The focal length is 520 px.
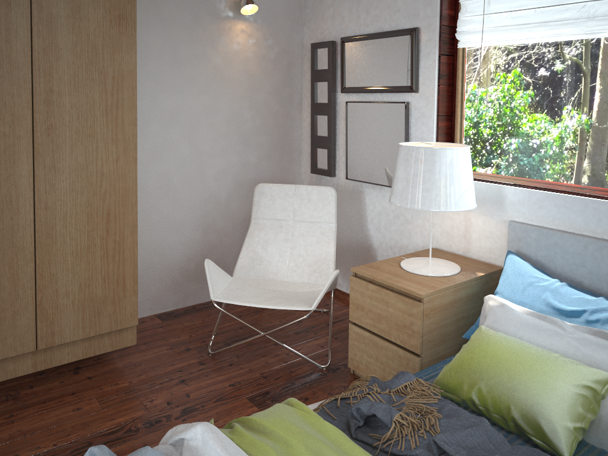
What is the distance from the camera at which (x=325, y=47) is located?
3.31 metres

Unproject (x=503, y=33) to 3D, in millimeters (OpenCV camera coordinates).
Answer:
(992, -951, 2474)

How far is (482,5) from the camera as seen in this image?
2561 mm

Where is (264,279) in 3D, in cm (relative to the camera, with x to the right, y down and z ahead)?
(-23, 28, 308)

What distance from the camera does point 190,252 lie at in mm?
3369

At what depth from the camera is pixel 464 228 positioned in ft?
9.06

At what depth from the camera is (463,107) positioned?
279cm

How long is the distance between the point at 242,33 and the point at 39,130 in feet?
5.14

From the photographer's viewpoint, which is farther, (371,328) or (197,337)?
(197,337)

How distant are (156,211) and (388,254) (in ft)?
4.64

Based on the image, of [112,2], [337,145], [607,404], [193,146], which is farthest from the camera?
[337,145]

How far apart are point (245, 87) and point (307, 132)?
1.88 feet

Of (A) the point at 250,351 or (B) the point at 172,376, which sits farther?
(A) the point at 250,351

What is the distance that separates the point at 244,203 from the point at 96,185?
4.31 ft

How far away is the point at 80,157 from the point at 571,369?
2.01m

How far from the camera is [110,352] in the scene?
2833 mm

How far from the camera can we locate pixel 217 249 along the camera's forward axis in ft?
11.4

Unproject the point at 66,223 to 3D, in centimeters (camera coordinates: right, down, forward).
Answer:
(-102, -2, 230)

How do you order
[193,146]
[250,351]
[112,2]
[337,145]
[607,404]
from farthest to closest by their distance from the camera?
[337,145] > [193,146] > [250,351] > [112,2] > [607,404]

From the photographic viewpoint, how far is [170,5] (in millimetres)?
2933

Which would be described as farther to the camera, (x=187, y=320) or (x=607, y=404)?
(x=187, y=320)

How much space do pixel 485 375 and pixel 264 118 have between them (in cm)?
226

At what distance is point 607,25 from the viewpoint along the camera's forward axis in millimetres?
2119
